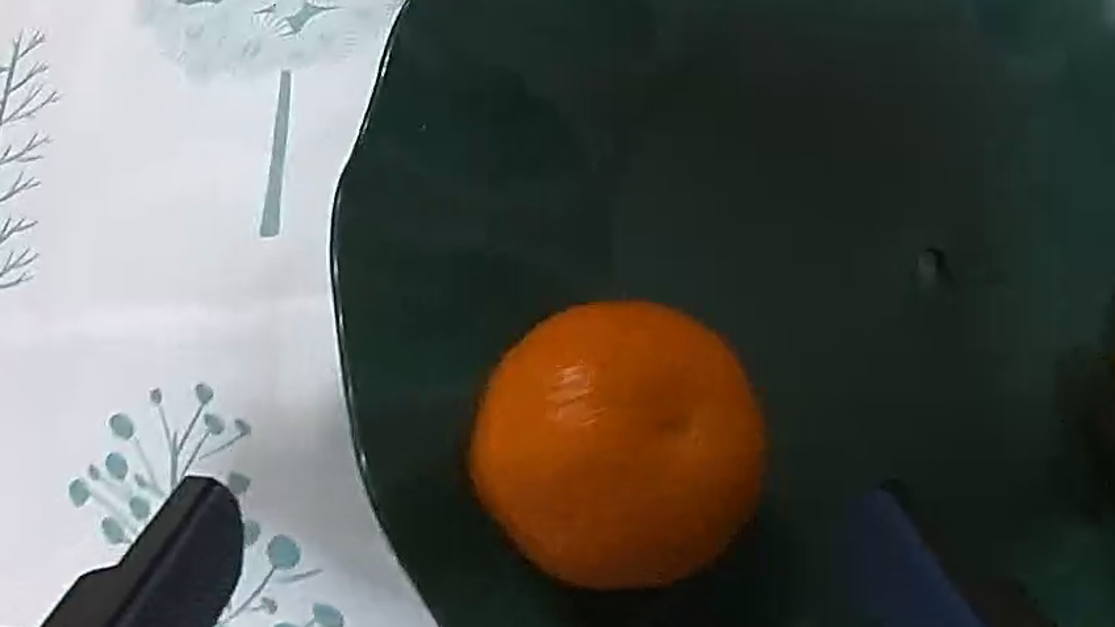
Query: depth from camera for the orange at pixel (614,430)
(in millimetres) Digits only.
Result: 110
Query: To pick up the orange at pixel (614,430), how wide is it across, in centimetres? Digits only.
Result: 4.4
